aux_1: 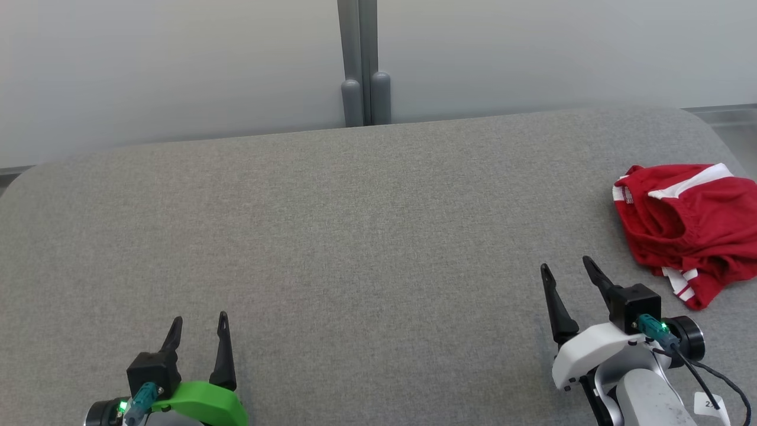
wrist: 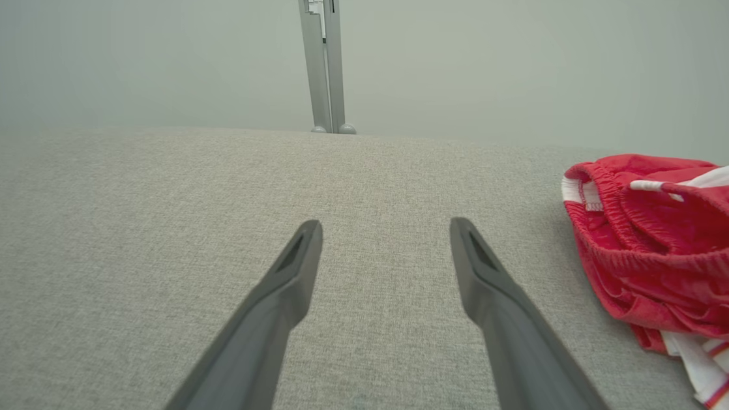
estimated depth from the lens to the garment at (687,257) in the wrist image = 14 cm.
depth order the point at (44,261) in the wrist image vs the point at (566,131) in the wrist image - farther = The point at (566,131) in the wrist image.
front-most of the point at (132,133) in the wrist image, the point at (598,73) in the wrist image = The point at (132,133) in the wrist image.
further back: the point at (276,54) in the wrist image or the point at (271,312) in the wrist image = The point at (276,54) in the wrist image.
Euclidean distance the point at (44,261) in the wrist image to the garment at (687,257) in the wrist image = 40 cm.
